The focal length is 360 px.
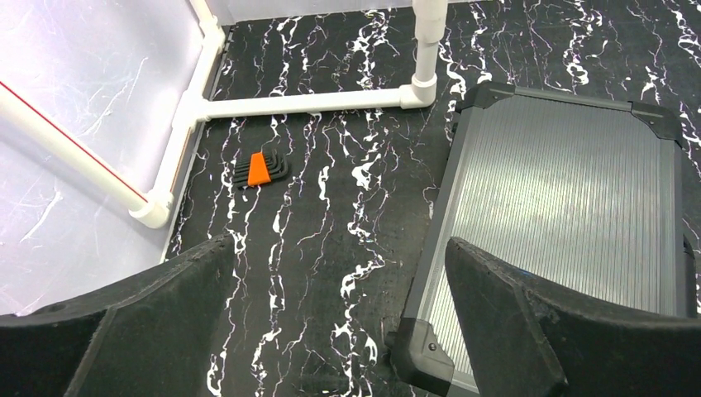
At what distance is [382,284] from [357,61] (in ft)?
1.20

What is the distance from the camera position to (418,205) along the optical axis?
45.4cm

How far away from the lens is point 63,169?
0.36m

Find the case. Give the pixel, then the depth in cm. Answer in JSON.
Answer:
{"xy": [570, 190], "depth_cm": 33.0}

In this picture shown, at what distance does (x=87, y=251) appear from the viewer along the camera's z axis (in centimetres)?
38.6

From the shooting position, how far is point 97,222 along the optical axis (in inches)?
15.82

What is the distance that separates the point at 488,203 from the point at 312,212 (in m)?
0.22

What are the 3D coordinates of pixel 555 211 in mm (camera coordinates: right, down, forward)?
(193, 8, 324)

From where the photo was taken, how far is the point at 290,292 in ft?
1.40

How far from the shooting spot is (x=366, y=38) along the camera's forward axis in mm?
606

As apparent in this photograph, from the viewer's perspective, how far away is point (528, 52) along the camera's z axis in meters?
0.54

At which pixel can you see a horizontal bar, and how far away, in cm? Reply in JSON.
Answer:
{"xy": [306, 103], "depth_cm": 53.0}

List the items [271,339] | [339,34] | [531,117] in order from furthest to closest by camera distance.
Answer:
1. [339,34]
2. [271,339]
3. [531,117]

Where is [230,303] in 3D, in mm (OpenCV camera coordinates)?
(-138, 122, 431)

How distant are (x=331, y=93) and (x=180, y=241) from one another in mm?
312

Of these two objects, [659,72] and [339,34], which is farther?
[339,34]

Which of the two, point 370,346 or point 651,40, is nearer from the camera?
point 370,346

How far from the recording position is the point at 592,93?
0.49 m

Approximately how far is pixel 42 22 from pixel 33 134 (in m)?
0.13
